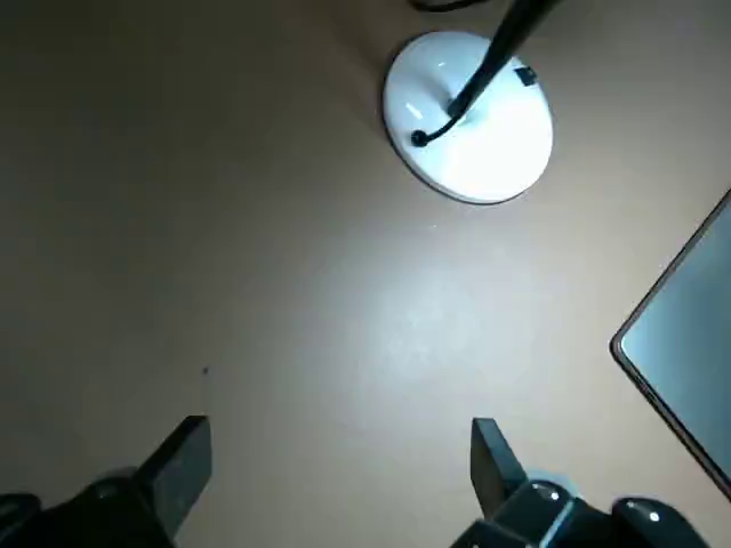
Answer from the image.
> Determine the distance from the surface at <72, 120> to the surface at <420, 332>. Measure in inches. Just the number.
10
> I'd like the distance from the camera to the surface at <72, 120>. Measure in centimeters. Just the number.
26
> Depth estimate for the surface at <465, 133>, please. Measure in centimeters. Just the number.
33
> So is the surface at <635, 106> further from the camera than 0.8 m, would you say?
no
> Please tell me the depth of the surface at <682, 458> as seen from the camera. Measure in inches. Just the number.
13
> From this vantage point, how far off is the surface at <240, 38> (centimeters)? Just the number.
30
